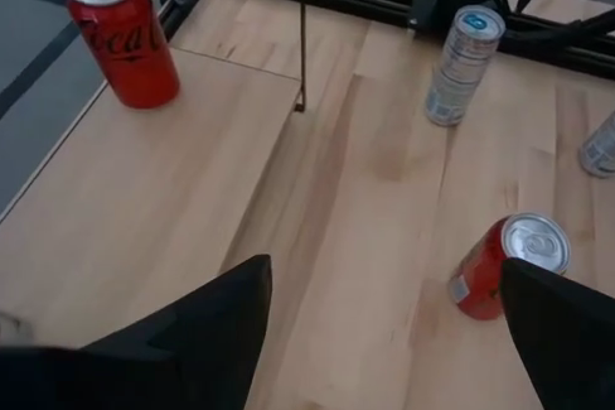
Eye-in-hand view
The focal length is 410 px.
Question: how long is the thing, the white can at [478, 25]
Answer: 5.5in

